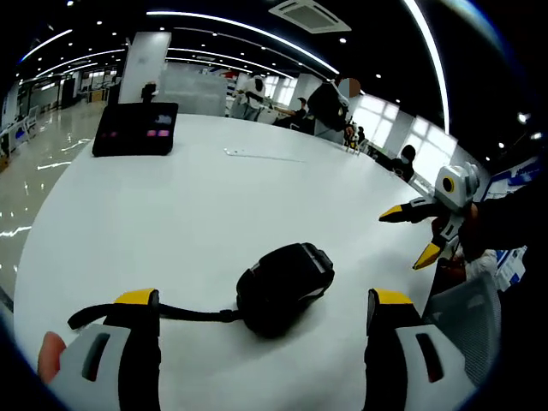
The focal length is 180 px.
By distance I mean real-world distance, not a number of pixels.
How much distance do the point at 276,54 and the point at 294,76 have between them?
132.1 centimetres

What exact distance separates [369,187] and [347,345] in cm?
68.2

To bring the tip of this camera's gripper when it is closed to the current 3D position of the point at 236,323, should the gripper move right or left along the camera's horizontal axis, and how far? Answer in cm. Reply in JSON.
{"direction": "left", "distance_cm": 3.7}

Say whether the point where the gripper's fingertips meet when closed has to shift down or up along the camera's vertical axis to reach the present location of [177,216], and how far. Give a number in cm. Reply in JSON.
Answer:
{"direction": "up", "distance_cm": 4.7}

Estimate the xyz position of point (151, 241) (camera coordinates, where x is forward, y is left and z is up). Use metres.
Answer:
(0.193, 0.151, -0.043)

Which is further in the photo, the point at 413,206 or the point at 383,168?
the point at 383,168

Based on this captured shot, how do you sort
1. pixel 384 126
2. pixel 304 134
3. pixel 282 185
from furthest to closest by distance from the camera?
pixel 384 126
pixel 304 134
pixel 282 185

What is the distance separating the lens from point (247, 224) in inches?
11.02

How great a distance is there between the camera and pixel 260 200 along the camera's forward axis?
0.346 meters

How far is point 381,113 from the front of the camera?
4237 mm

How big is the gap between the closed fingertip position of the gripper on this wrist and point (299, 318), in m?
0.095

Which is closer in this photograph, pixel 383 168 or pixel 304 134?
pixel 304 134

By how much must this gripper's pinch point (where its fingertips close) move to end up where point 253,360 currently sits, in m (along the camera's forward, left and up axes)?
(0.009, 0.018, -0.083)

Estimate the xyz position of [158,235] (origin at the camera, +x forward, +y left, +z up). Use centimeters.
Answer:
(20.6, 14.7, -3.5)

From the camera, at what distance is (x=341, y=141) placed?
5.391 ft

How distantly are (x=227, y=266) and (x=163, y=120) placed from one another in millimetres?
394

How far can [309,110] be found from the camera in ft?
4.763

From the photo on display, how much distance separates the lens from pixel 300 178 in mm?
503

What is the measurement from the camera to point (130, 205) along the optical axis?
0.223 meters

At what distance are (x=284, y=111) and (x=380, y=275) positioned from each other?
11.953ft

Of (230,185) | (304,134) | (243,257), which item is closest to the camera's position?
(243,257)

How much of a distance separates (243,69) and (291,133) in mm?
6270

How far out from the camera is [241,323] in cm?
15.4

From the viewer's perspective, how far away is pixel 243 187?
36.5 centimetres

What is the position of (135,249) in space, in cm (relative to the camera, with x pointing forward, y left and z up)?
(17.4, 16.5, -5.1)

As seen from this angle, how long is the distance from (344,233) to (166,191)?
0.349m
